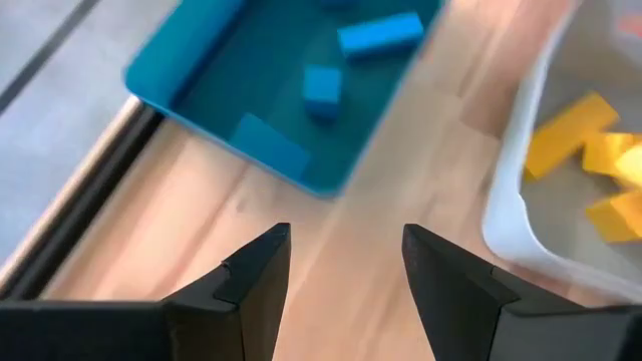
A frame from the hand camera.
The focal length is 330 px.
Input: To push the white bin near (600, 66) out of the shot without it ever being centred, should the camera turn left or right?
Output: Left.
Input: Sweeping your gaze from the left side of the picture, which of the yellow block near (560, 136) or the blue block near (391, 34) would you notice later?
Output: The yellow block.
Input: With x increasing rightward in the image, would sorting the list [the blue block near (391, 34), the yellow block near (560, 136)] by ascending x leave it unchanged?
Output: Yes.
